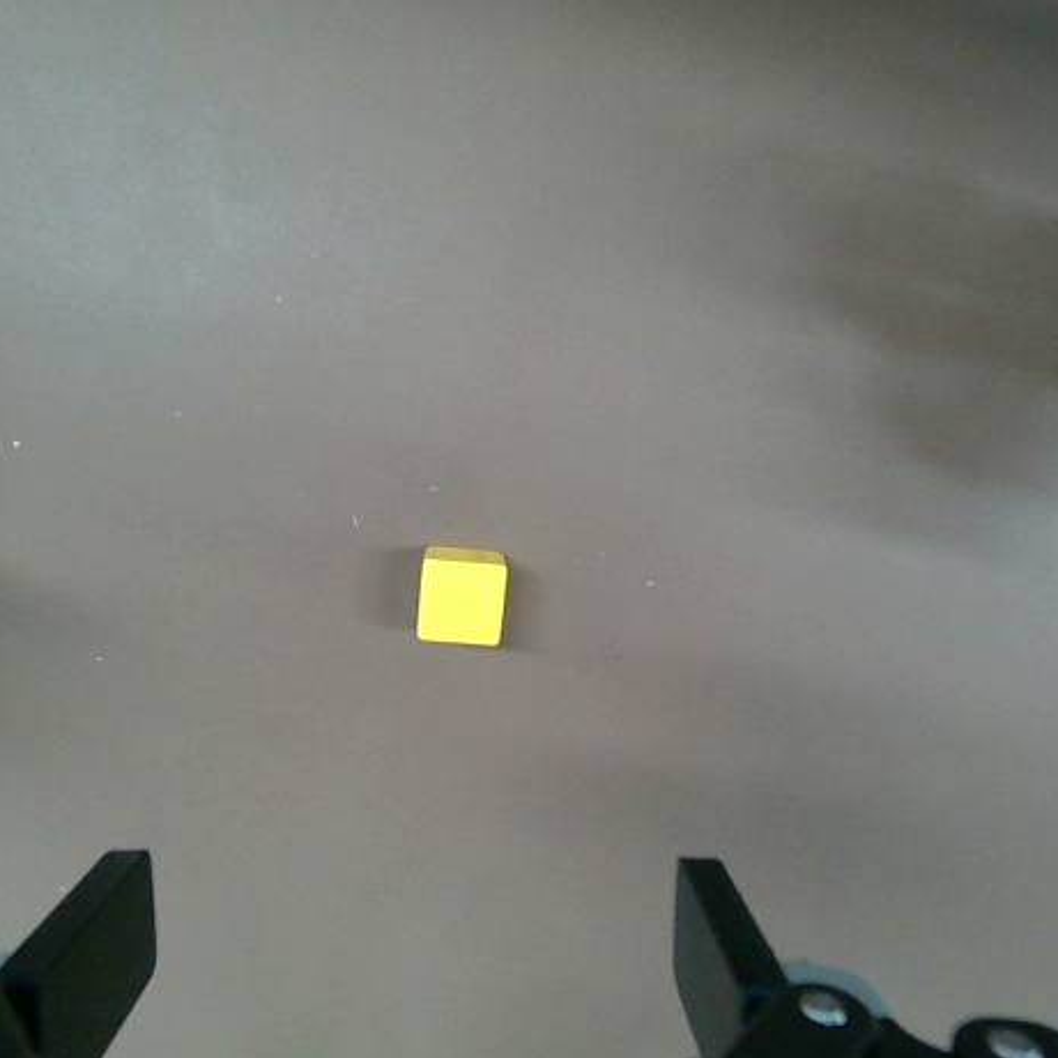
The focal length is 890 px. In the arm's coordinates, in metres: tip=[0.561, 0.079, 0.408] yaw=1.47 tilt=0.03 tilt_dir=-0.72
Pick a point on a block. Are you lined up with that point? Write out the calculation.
Block: pixel (463, 580)
Going straight down, the gripper lands at: (466, 572)
Gap right in the picture ≈ -0.002 m
Gap up in the picture ≈ -0.005 m
Picture right, in the arm's axes = (cos(yaw), sin(yaw)) = (cos(1.47), sin(1.47)) = (0.101, 0.995)
Picture up, in the arm's axes = (-sin(yaw), cos(yaw)) = (-0.995, 0.101)
Move = gap right × picture right + gap up × picture up = -0.002 × (0.101, 0.995) + (-0.005) × (-0.995, 0.101) = (0.005, -0.002) m
New position = tip + move = (0.561, 0.079) + (0.005, -0.002) = (0.566, 0.077) m
Length of the move = √(0.005² + (-0.002)²) = 0.005 m
Lined up (within 0.02 m)? 0.005 < 0.02, so yes
